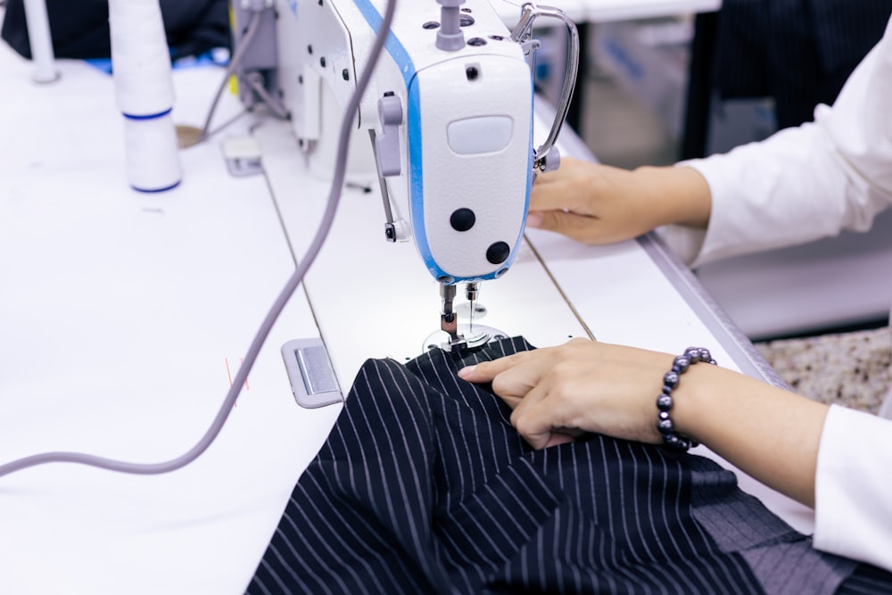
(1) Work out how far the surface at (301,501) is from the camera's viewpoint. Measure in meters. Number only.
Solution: 0.973
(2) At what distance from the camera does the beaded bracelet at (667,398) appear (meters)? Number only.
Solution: 0.998
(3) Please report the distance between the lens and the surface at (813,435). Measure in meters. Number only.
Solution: 0.977
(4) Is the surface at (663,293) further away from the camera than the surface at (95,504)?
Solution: yes
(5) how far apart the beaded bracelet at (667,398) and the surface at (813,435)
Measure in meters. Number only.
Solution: 0.101
